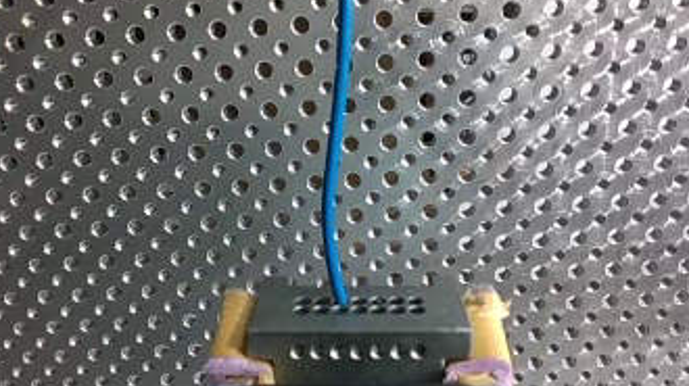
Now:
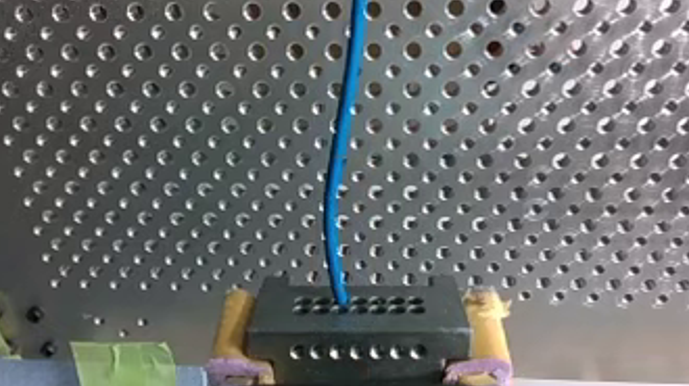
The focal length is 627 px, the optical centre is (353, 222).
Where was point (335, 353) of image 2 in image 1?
moved
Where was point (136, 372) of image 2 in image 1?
out of view
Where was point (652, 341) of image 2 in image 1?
out of view
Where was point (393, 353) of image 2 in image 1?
moved
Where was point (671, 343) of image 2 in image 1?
out of view
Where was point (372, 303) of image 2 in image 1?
on the gripper
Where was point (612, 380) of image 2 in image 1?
out of view
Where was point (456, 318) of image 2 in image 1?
on the gripper
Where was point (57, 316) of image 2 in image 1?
out of view
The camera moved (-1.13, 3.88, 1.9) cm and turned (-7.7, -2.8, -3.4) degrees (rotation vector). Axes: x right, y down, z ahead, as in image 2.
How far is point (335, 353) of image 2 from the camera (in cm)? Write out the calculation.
Same point in image 1: it moved, so can't triangulate
Depth ≈ 12.0 cm
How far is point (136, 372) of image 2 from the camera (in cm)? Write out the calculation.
Same point in image 1: out of view, so can't triangulate
Depth ≈ 44.1 cm
